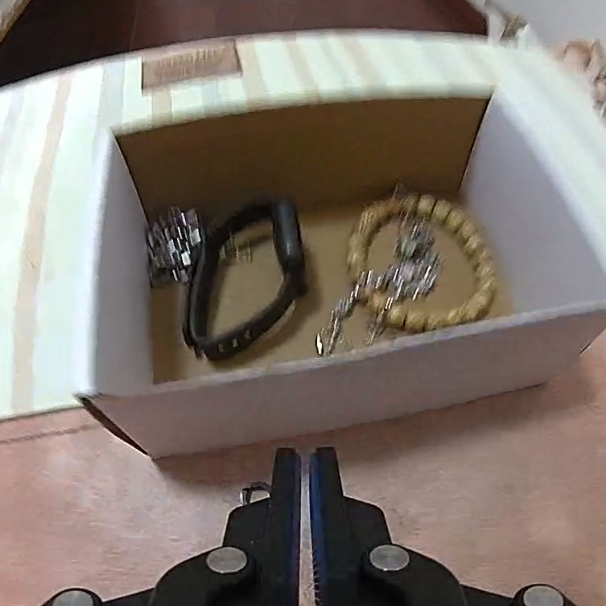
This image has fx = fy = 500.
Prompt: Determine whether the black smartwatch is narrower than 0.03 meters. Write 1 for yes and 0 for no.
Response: 0

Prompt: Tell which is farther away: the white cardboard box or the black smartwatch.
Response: black smartwatch

